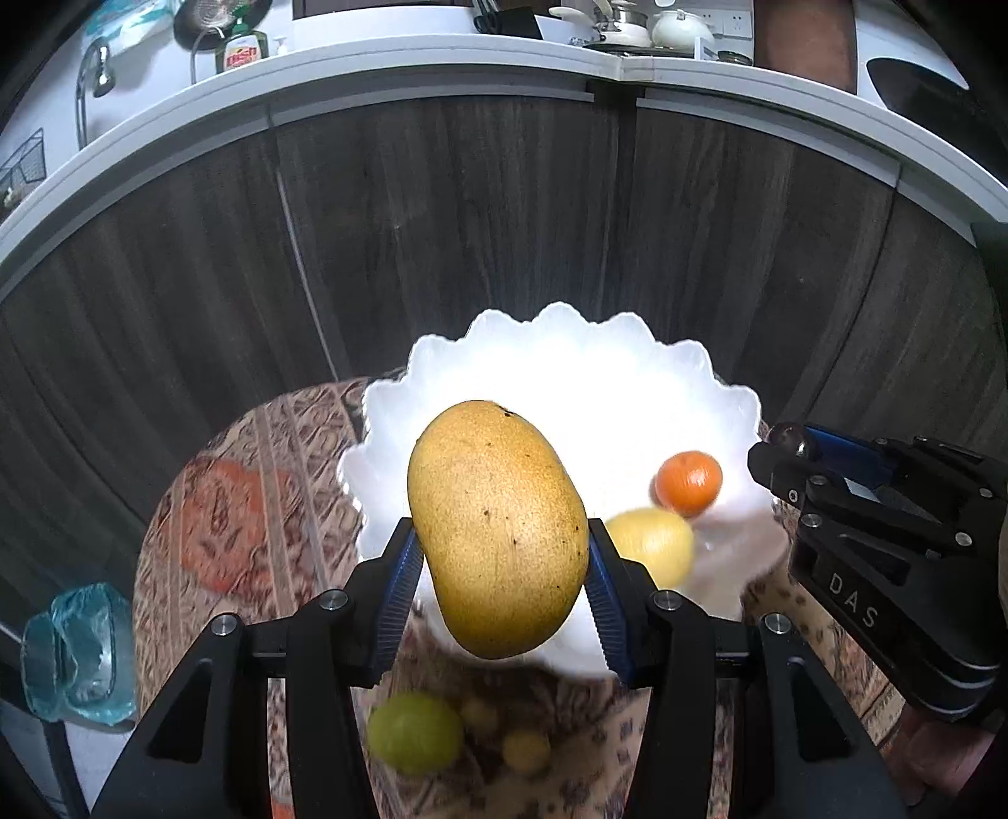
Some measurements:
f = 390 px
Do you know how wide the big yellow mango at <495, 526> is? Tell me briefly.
Looks like 4.6 cm.
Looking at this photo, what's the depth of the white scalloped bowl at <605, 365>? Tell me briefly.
About 31.9 cm.
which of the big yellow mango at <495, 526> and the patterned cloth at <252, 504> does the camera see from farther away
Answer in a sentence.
The patterned cloth is deeper.
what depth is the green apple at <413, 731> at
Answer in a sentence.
The depth is 13.3 cm.
